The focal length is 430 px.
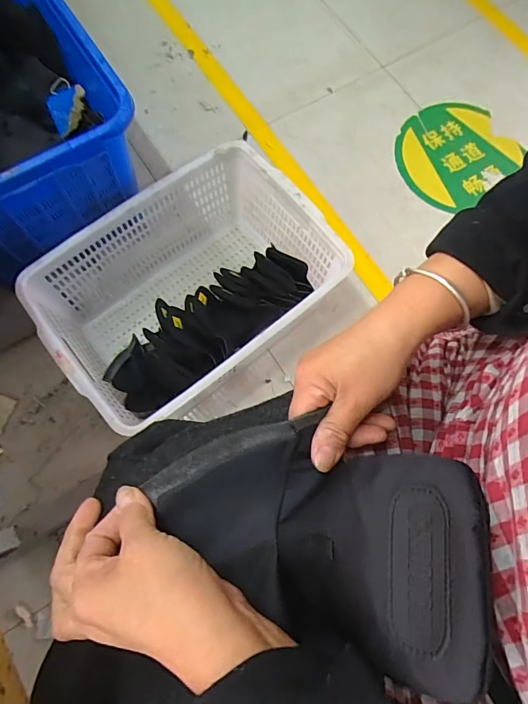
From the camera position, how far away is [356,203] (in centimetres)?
118.6

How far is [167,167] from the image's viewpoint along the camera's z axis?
1.230 m

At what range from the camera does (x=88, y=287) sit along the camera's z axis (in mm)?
995

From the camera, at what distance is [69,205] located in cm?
91.7

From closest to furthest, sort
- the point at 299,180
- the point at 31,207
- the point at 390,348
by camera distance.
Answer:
the point at 390,348, the point at 31,207, the point at 299,180

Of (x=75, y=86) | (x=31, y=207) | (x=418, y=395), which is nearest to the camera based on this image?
(x=418, y=395)

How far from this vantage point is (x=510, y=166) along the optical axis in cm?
125.8

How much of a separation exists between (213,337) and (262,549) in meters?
0.657

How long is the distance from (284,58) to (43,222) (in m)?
0.900

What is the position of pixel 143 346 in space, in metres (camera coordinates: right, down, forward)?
(-0.274, -0.013, 0.978)

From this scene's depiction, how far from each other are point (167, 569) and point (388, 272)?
102.4cm

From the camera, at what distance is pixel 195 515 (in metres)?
0.296

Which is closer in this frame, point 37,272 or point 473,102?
point 37,272

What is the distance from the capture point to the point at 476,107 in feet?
4.302

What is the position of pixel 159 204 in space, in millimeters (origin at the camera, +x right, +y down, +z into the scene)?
(-228, -321, 939)

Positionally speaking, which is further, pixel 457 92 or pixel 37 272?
pixel 457 92

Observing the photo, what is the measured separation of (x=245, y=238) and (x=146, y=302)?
312mm

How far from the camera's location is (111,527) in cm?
28.9

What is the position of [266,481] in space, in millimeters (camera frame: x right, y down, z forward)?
(2, 91, 302)

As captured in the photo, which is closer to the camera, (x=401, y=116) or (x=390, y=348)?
(x=390, y=348)

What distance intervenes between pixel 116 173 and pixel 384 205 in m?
0.700

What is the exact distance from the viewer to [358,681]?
202 mm

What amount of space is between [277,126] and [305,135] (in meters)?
0.084
